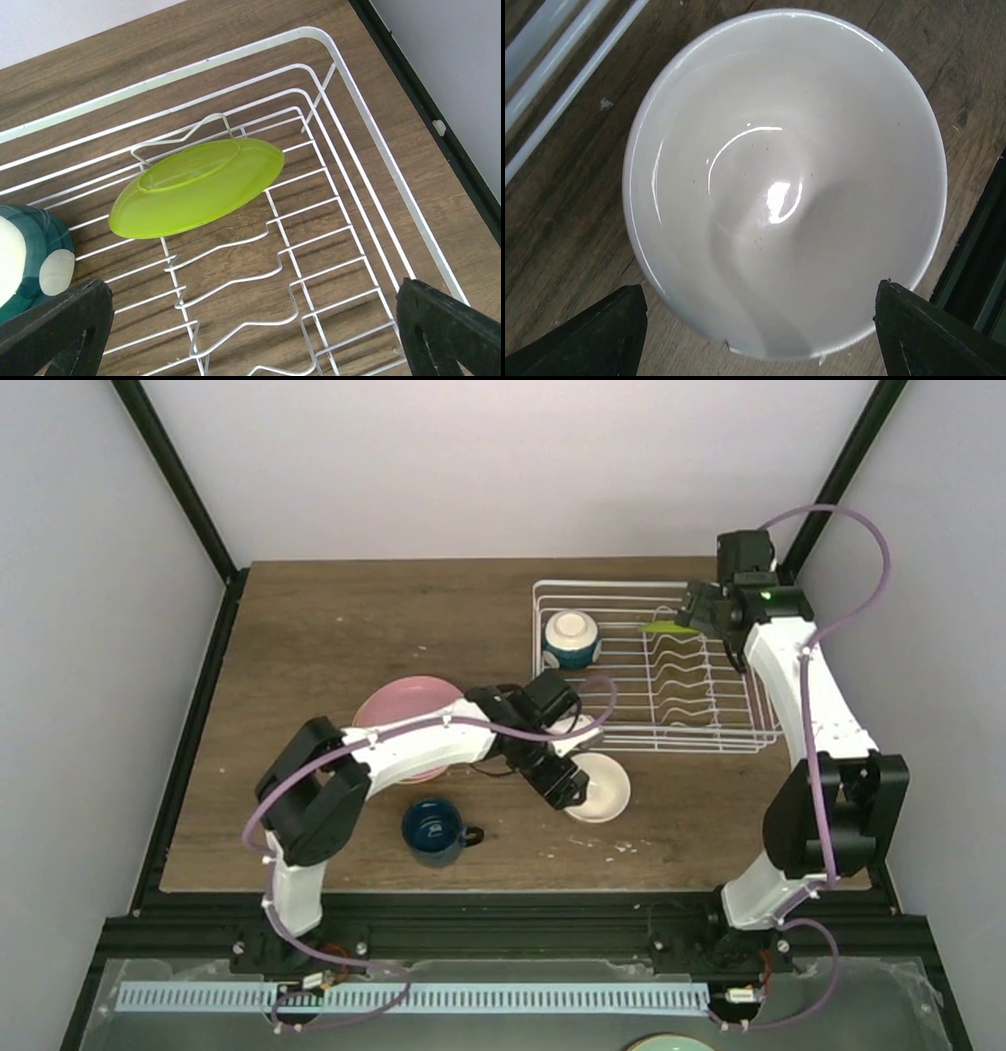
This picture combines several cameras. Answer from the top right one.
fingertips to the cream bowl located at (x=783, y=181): 12 mm right, then 9 mm up, then 75 mm forward
